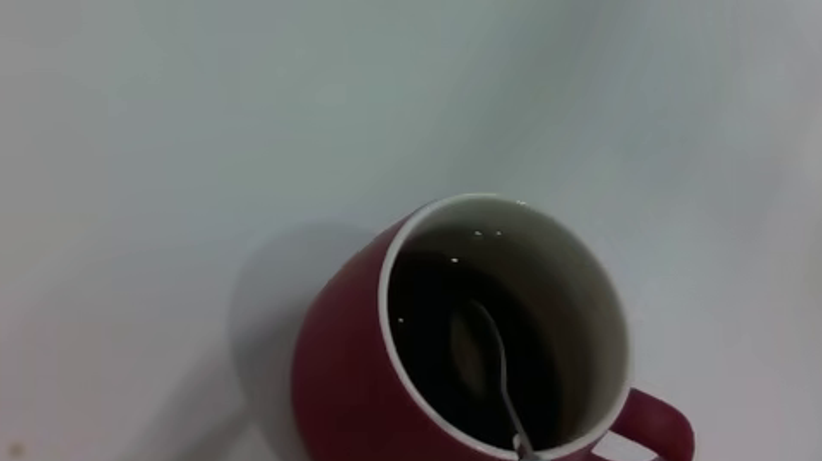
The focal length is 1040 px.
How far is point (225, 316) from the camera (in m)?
0.365
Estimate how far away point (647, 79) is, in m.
0.482
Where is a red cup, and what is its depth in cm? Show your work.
Pixel: (342, 386)
Endpoints: (297, 341), (628, 341)
Span in the image = 628 - 297 = 331 px
True span ≈ 10.2 cm
Depth = focal length * true span / span in the image = 1040 * 10.2 / 331 = 32.0 cm
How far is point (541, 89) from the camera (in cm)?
46.0
